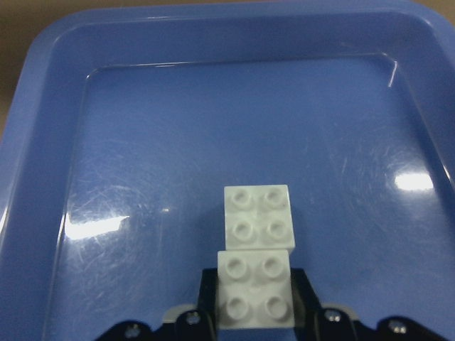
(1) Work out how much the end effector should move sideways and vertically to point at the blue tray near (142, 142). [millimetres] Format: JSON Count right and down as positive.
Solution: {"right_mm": -65, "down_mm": -72}
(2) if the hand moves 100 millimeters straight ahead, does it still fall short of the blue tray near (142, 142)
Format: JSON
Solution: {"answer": false}
